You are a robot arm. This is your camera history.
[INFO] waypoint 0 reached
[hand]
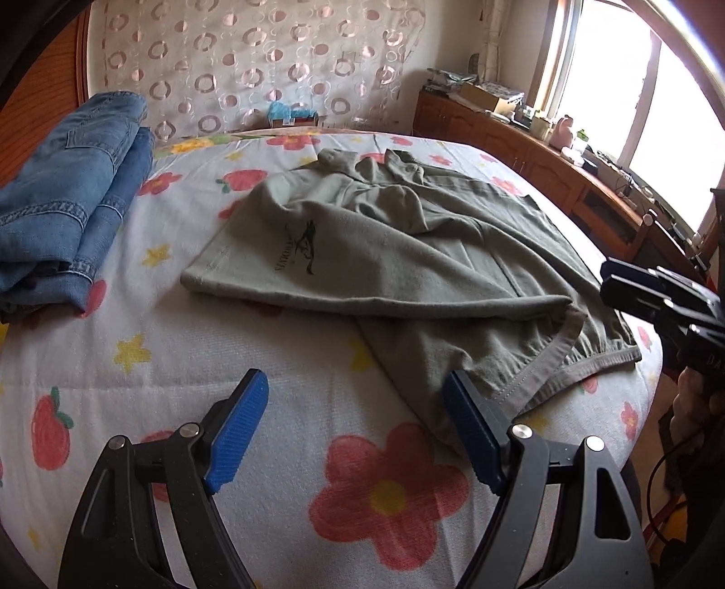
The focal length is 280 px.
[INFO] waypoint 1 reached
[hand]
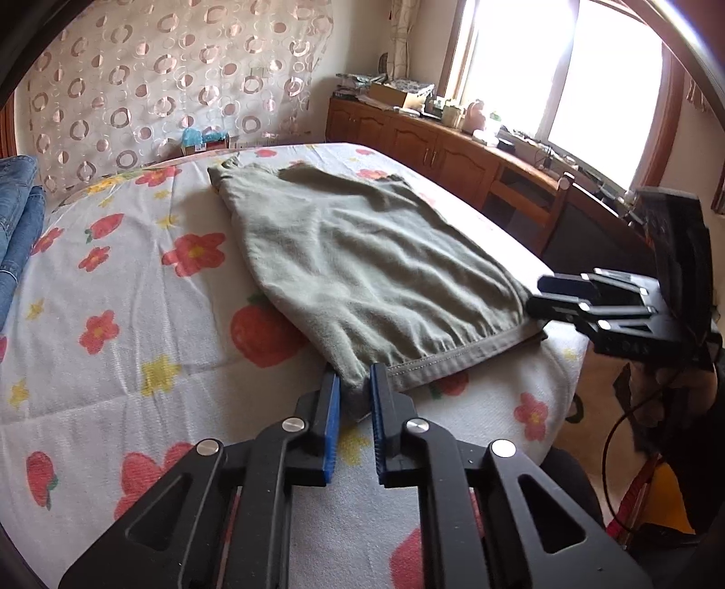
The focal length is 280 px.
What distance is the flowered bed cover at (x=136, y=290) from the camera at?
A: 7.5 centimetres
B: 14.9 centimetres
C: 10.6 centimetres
B
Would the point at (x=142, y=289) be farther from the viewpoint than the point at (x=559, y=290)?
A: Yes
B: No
B
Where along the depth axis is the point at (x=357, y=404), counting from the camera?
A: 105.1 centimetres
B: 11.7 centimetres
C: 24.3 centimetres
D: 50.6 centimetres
B
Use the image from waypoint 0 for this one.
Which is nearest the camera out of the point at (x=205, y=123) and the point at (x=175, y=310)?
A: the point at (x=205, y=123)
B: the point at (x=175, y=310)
B
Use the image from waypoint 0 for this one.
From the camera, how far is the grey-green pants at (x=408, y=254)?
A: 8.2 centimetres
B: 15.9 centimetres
B
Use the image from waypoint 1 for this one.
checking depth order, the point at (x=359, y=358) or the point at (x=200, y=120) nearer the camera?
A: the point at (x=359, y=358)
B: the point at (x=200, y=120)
A
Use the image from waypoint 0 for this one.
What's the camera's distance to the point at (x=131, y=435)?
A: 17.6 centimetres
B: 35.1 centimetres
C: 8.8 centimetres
C
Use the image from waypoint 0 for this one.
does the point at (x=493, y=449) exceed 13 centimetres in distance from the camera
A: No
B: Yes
A
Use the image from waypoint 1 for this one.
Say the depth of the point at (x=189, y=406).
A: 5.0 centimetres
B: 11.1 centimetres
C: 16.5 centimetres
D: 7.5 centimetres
B
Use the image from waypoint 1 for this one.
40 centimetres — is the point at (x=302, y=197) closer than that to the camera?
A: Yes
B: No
A
